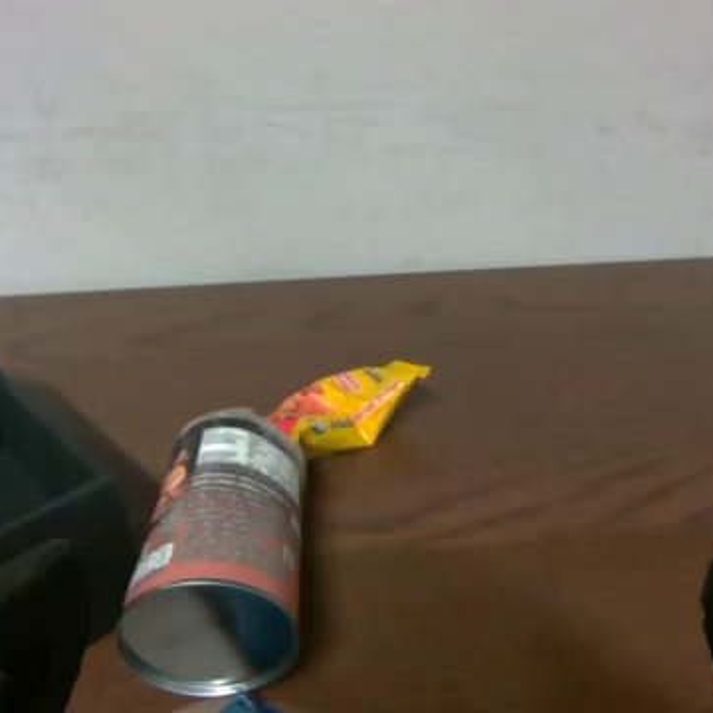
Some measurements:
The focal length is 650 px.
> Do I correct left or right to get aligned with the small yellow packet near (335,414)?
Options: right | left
left
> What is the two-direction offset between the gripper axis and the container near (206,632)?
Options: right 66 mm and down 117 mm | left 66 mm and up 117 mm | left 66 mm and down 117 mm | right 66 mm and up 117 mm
left 66 mm and down 117 mm
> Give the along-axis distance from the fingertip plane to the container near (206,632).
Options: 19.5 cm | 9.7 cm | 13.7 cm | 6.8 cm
9.7 cm
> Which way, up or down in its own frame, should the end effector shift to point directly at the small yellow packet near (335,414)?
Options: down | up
down
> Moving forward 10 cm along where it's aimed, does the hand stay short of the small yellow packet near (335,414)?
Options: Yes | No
Yes
